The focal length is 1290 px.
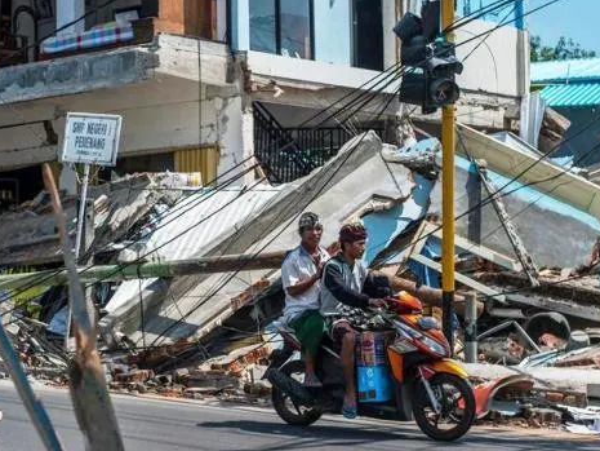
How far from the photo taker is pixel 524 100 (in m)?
27.6

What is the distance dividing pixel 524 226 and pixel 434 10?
5868mm

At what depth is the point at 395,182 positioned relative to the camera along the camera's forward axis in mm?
18545

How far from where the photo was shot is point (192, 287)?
17390 mm

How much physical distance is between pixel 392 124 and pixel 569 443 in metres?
14.4

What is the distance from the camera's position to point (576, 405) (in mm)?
12717

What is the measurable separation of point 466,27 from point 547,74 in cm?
1455

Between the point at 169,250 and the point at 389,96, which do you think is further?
the point at 389,96

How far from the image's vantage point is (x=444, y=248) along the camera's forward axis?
1361 cm

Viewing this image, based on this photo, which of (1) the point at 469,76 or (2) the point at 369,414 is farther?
(1) the point at 469,76

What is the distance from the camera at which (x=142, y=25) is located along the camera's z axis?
2028cm

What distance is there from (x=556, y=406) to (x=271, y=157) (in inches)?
423

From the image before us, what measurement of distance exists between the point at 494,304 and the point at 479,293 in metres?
0.36

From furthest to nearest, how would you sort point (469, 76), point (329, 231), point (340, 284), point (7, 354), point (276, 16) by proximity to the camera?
point (469, 76), point (276, 16), point (329, 231), point (340, 284), point (7, 354)

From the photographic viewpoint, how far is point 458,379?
33.8 ft

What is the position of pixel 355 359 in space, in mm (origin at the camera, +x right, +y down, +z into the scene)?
(462, 1120, 10819)

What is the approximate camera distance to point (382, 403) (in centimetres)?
1080

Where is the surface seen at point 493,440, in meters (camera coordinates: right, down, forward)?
(1.61, 1.79, 10.88)

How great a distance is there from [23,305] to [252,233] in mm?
3355

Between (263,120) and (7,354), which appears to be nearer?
(7,354)

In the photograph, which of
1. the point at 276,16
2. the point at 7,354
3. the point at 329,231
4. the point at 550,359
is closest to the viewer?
the point at 7,354

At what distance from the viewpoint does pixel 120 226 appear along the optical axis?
63.5ft

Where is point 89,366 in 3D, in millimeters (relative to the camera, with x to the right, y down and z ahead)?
(-658, 440, 4017)
